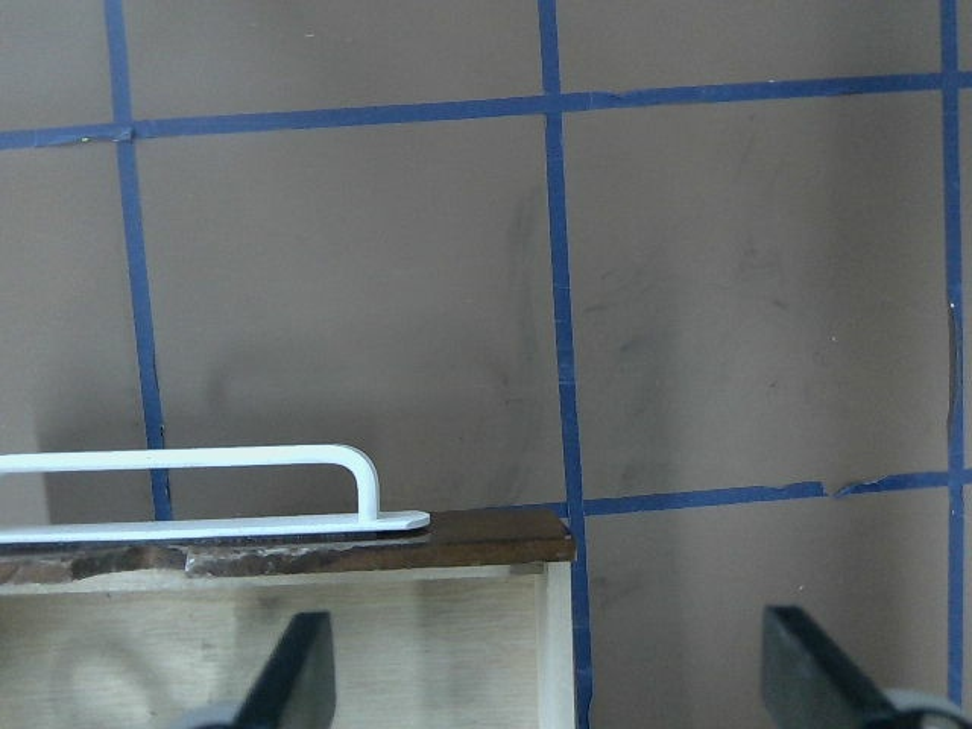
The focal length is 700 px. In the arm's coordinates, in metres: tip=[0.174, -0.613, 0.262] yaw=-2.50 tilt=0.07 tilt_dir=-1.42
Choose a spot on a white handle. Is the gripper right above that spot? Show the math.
White handle: at (345, 456)
Going straight down, the gripper lands at: (496, 447)
Offset right in the picture ≈ -0.066 m
Offset up in the picture ≈ 0.018 m
Picture right, in the arm's axes = (cos(yaw), sin(yaw)) = (cos(-2.50), sin(-2.50)) = (-0.801, -0.598)
Picture up, in the arm's axes = (-sin(yaw), cos(yaw)) = (0.598, -0.801)
Move = offset right · picture right + offset up · picture up = -0.066 · (-0.801, -0.598) + 0.018 · (0.598, -0.801) = (0.064, 0.025) m
Target = tip + move = (0.174, -0.613) + (0.064, 0.025) = (0.238, -0.588) m
Distance to move = √(0.064² + 0.025²) = 0.069 m
Lined up (within 0.02 m)? 0.069 ≥ 0.02, so no
